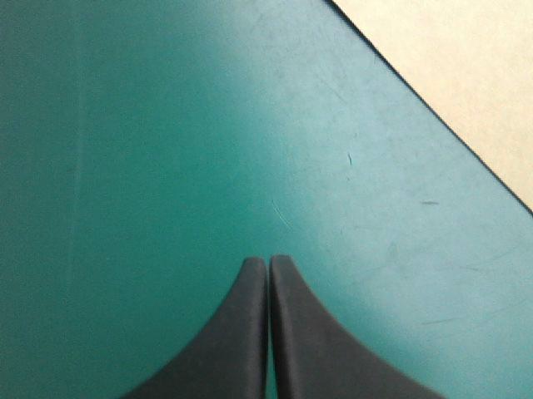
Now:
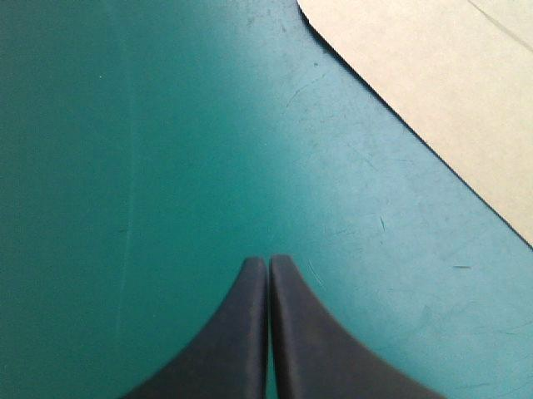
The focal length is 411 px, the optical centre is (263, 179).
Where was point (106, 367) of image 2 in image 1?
[55, 314]
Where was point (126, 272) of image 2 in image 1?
[73, 215]
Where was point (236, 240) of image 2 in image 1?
[195, 179]
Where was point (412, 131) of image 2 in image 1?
[384, 60]
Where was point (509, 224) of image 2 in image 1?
[480, 157]
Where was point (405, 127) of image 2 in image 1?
[376, 55]
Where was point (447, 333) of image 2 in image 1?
[412, 269]
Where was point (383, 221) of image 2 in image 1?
[351, 157]
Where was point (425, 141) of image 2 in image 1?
[398, 71]
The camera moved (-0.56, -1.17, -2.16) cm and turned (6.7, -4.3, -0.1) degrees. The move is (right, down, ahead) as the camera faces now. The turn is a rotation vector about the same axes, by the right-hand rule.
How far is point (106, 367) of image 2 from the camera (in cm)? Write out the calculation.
Match in image 1: (55, 314)
Lens distortion: small
With the camera's turn undone = (55, 314) rotated by (-6.7, 4.3, 0.1) degrees = (84, 363)
Disparity in x = 84 - 106 = -22 px
Pixels from centre = 84 - 263 = -179 px
Depth = (focal length * move right - pixels from centre * move ahead) / disparity = (411 * (-0.56) - (-179) * (-2.16)) / (-22) = (-230.16 - 386.64) / (-22) = -616.8 / (-22) = 28.0 cm
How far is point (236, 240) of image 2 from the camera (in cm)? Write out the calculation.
Match in image 1: (195, 179)
Lens distortion: small
With the camera's turn undone = (195, 179) rotated by (-6.7, 4.3, 0.1) degrees = (226, 227)
Disparity in y = 227 - 240 = -13 px
Pixels from centre = 227 - 179 = 48 px
Depth = (focal length * move down - pixels from centre * move ahead) / disparity = (411 * (-1.17) - 48 * (-2.16)) / (-13) = (-480.87 - (-103.68)) / (-13) = -377.19 / (-13) = 29.0 cm
